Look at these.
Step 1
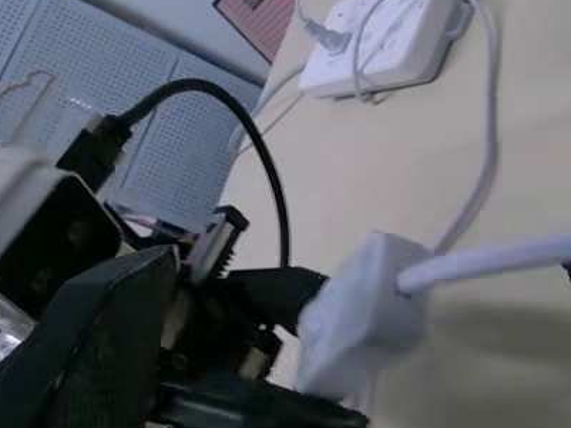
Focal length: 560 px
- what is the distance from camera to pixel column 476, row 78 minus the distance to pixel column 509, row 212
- About 0.071m.
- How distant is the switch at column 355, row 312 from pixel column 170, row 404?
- About 0.085m.
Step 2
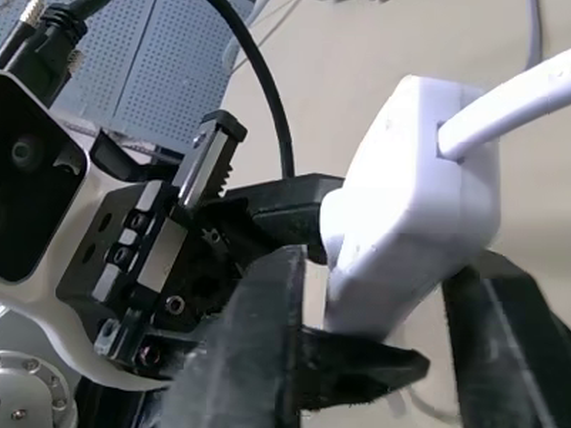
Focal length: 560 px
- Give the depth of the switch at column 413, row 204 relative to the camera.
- About 0.068m.
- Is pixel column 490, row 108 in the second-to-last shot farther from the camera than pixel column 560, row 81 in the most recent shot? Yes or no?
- Yes.
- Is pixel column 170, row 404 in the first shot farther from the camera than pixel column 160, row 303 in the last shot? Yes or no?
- Yes.
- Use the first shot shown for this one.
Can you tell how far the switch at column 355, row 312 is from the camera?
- About 0.121m.
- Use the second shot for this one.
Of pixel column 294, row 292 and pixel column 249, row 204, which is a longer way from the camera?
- Pixel column 249, row 204.
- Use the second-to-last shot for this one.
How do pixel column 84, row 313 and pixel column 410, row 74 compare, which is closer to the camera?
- Pixel column 84, row 313.
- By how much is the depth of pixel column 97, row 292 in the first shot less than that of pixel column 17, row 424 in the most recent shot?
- 0.159m.
